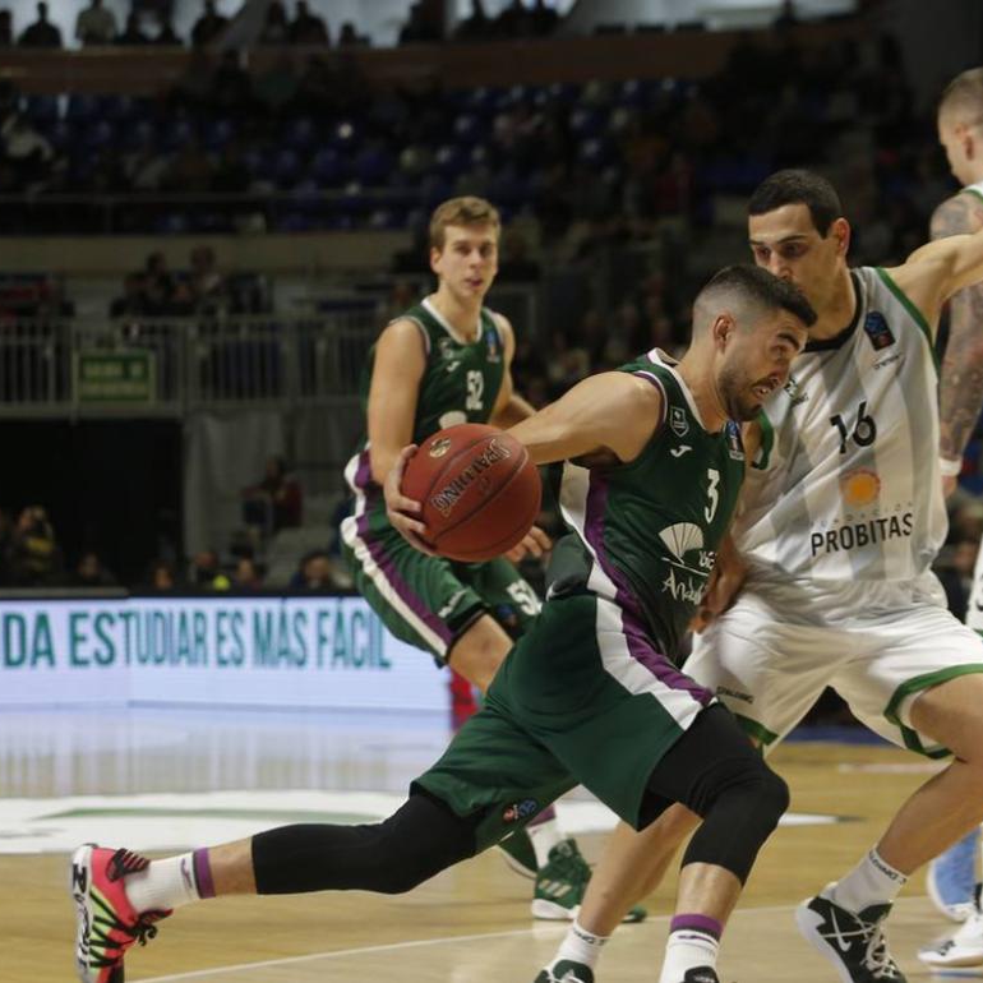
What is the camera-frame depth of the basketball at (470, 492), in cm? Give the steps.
Edge pixels: (399, 489), (541, 489)
Physical size across the line of sight ≈ 29.5 cm
Apparent size = 541 - 399 = 142 px
Focal length ≈ 2310 px
Distance = focal length · physical size / apparent size = 2310 · 29.5 / 142 = 479.9 cm
